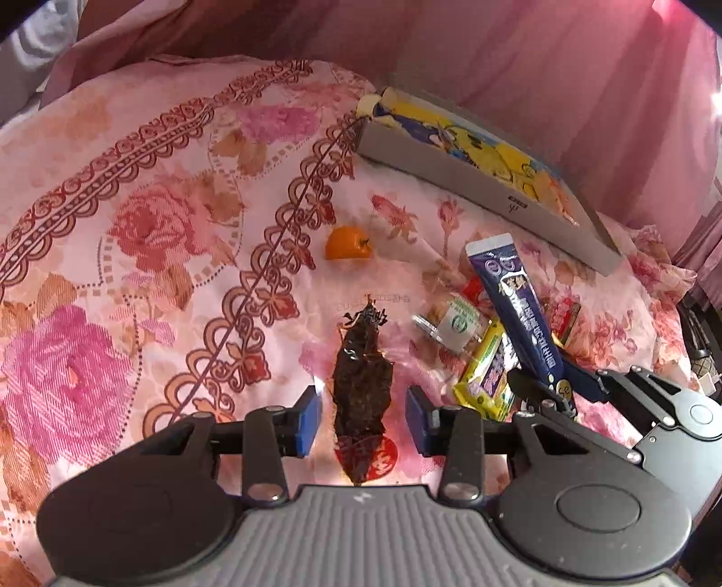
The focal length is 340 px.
The photo places point (161, 181) at a depth of 0.228 meters.
The limp dried-meat packet seen at (361, 393) is at a depth of 0.146 meters.
Comparing point (371, 147) with point (528, 551), the nearer to the camera is point (528, 551).
Point (569, 103) is at a depth of 0.471 meters.
The photo places point (581, 121) at a depth of 0.489 meters.
In camera coordinates, point (344, 164) has a depth of 0.279 meters.
